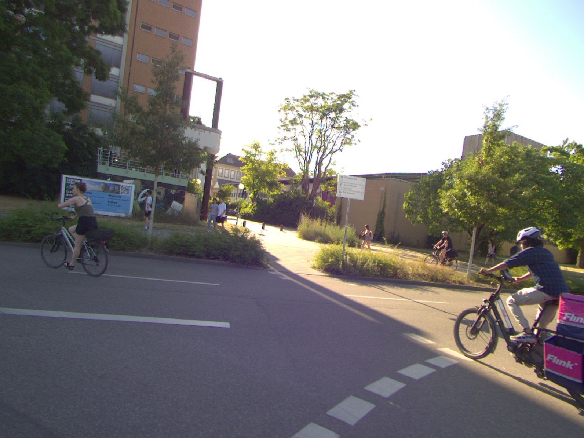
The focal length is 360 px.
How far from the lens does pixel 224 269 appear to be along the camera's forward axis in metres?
10.7

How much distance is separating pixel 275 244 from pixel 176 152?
840 centimetres

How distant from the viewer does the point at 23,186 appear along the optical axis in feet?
79.6

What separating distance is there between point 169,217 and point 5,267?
13.6 metres

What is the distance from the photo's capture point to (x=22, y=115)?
743 inches

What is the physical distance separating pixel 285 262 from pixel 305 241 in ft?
31.3

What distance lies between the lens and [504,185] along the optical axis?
13.9 meters

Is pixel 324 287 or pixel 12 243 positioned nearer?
pixel 324 287

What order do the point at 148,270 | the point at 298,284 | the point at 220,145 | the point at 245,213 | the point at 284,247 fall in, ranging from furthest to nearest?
the point at 245,213 > the point at 220,145 > the point at 284,247 > the point at 298,284 > the point at 148,270

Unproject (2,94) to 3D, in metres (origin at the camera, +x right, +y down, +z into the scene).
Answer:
(-14.16, -5.83, 18.31)

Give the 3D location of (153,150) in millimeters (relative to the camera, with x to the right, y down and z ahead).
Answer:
(-4105, -1941, 10961)

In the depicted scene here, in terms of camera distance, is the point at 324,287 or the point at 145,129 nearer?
the point at 324,287

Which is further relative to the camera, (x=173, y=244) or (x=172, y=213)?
(x=172, y=213)

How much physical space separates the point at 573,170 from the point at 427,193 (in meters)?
8.06

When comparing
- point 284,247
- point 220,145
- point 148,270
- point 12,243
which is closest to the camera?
point 148,270

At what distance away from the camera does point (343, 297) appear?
8.46 metres

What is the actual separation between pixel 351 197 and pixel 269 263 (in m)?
3.65

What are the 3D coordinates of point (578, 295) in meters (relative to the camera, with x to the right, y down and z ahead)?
(3.22, 0.83, 3.95)

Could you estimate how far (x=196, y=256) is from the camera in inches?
446

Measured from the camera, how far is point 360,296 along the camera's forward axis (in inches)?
351

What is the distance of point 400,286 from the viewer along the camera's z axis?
460 inches

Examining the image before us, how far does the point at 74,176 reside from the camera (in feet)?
72.2

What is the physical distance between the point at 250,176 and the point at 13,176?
27.8 m
